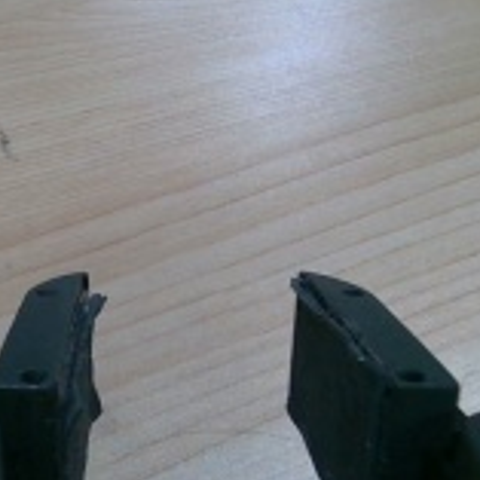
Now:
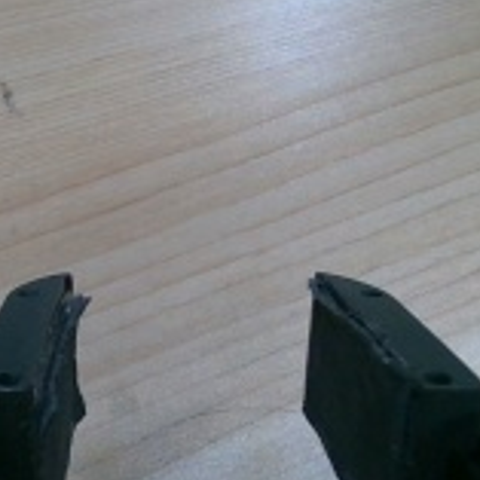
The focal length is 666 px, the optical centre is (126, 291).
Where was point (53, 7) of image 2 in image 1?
[48, 62]
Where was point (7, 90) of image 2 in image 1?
[4, 137]
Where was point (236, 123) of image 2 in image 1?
[214, 171]
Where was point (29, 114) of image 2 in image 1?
[24, 160]
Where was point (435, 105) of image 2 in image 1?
[394, 158]
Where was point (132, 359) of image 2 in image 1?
[115, 384]
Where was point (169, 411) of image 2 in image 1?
[148, 431]
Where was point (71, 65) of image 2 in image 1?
[64, 115]
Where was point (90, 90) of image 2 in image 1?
[81, 138]
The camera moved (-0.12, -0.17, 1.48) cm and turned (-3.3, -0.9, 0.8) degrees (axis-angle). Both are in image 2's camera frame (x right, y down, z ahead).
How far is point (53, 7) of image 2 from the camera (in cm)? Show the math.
Same point in image 1: (48, 62)
Lens distortion: small
Corrected for the turn = (48, 62) rotated by (3.3, 0.9, -0.8) degrees = (53, 20)
Shift in y = 20 - 7 = 13 px
Pixels from centre = 20 - 291 = -271 px
Depth = (focal length * move down - pixels from centre * move ahead) / shift = (666 * (-0.17) - (-271) * 1.48) / 13 = (-113.22 - (-401.08)) / 13 = 287.86 / 13 = 22.1 cm
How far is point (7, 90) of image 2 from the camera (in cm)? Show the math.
Same point in image 1: (4, 137)
Lens distortion: small
Corrected for the turn = (4, 137) rotated by (3.3, 0.9, -0.8) degrees = (11, 98)
Shift in y = 98 - 90 = 8 px, too small to triangulate
Estimated depth ~ 19.4 cm
